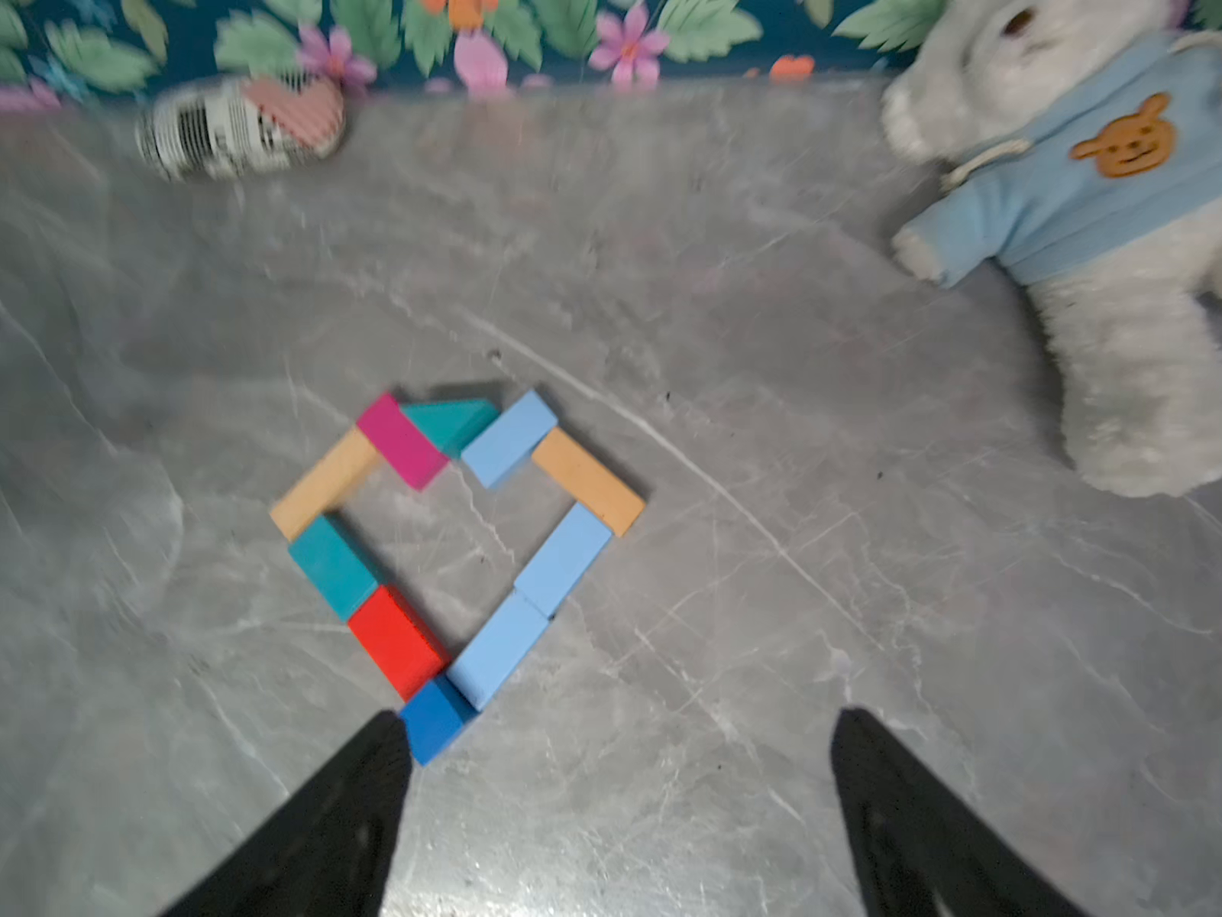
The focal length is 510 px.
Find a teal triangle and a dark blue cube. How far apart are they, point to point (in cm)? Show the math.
Teal triangle: at (450, 419), depth: about 32.3 cm
Dark blue cube: at (435, 718), depth: about 28.2 cm
Difference in the image plane: about 15.5 cm
Depth difference = 32.3 - 28.2 = 4.1 cm
Total distance = sqrt(difference in the image plane^2 + depth difference^2) = sqrt(15.5^2 + 4.1^2) = 16.0 cm
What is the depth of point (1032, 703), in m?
0.28
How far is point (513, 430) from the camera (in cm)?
32.7
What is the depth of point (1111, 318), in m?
0.27
